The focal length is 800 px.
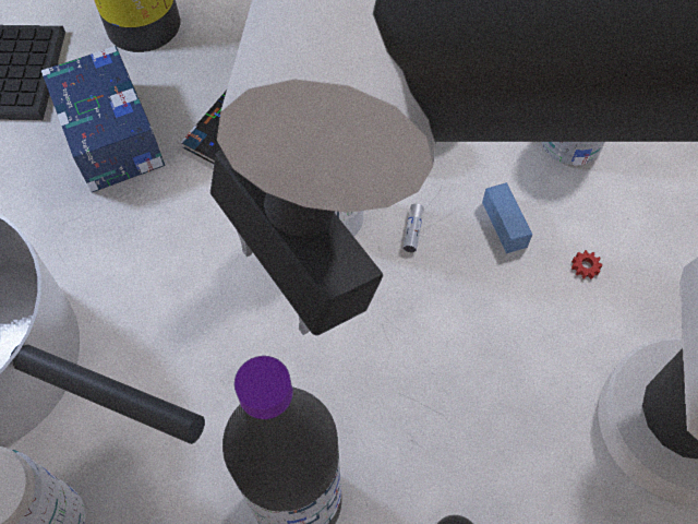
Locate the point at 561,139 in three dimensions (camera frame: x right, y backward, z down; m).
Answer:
(0.097, -0.367, -0.056)

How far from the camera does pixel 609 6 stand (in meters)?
0.325

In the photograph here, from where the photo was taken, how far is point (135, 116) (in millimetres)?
808

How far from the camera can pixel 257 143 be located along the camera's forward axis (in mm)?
398

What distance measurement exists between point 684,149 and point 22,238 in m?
0.671

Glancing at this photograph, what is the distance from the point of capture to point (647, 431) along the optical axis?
0.682m

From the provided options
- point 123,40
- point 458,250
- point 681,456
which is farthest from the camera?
point 123,40

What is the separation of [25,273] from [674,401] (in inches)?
23.79

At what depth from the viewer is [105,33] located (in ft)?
3.103

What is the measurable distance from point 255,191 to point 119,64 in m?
0.396

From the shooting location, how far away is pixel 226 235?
0.816 meters

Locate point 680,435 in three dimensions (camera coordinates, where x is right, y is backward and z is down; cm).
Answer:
(26.6, -64.5, 13.9)

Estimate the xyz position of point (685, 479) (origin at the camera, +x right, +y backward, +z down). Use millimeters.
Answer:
(278, -663, 180)

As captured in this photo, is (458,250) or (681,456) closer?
(681,456)

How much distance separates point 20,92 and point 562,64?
721 millimetres

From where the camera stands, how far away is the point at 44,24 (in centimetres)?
95.3

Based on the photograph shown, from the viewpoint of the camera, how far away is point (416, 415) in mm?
726

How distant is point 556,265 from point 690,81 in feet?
1.615

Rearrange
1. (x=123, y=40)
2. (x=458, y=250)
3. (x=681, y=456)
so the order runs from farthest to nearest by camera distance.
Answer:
(x=123, y=40) → (x=458, y=250) → (x=681, y=456)

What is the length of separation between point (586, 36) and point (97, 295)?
1.918 ft

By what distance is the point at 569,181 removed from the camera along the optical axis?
844 millimetres

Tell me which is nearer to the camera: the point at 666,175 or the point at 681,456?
the point at 681,456

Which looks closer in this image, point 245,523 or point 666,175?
point 245,523
